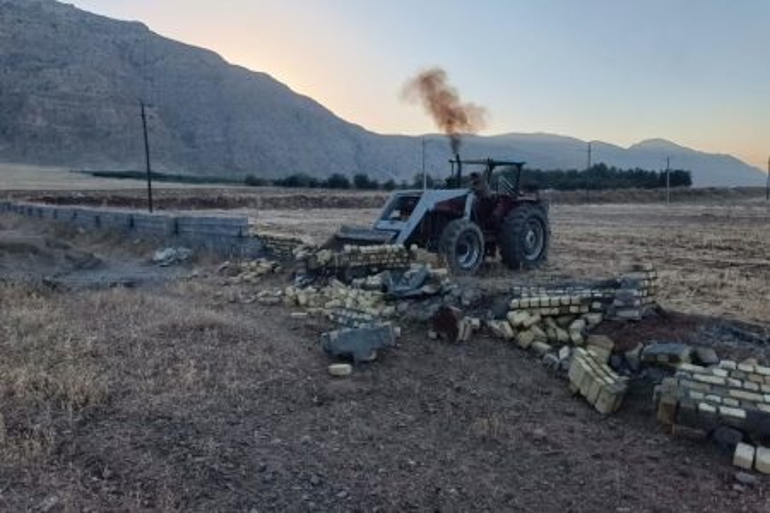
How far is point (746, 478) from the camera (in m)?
4.572
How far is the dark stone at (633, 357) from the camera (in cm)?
625.4
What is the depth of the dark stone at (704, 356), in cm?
584.4
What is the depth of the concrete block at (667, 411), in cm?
525.0
